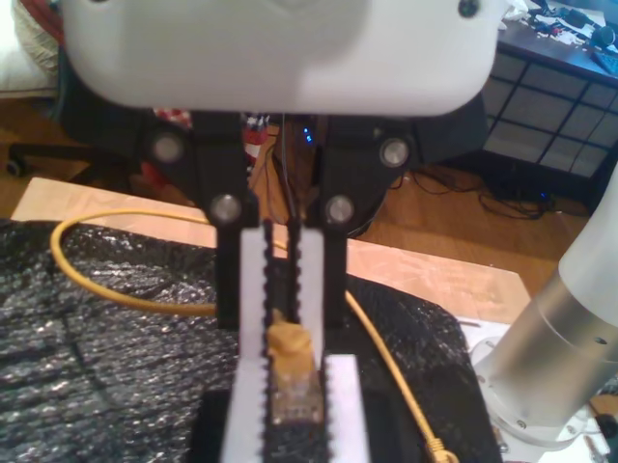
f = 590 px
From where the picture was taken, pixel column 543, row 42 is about 5.8 feet away.
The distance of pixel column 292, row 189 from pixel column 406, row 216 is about 1.6 feet.
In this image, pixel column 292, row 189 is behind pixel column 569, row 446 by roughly 4.9 feet.
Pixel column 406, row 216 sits 7.3 feet from the camera.
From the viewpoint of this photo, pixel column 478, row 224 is 7.7 feet away.
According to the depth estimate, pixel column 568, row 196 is 8.7 feet from the camera.
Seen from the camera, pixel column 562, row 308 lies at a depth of 1.6 feet.
